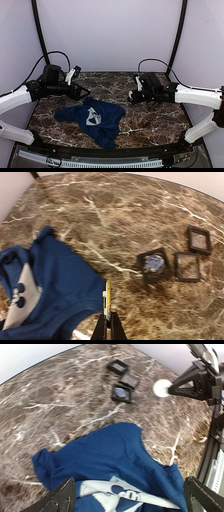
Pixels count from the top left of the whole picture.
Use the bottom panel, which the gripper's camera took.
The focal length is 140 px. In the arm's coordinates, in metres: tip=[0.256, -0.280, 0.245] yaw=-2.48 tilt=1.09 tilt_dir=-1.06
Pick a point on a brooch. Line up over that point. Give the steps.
Brooch: pixel (120, 393)
Going straight down, the gripper lands at: (101, 498)
Gap right in the picture ≈ 0.042 m
Gap up in the picture ≈ 0.326 m
Picture right, in the arm's axes = (cos(yaw), sin(yaw)) = (cos(-2.48), sin(-2.48)) = (-0.789, -0.614)
Picture up, in the arm's axes = (-sin(yaw), cos(yaw)) = (0.614, -0.789)
Move = gap right · picture right + gap up · picture up = 0.042 · (-0.789, -0.614) + 0.326 · (0.614, -0.789) = (0.167, -0.283) m
Target = tip + move = (0.256, -0.280) + (0.167, -0.283) = (0.423, -0.563) m
Length of the move = √(0.167² + (-0.283)²) = 0.329 m
Lined up to begin with (within 0.02 m)? 0.329 ≥ 0.02, so no
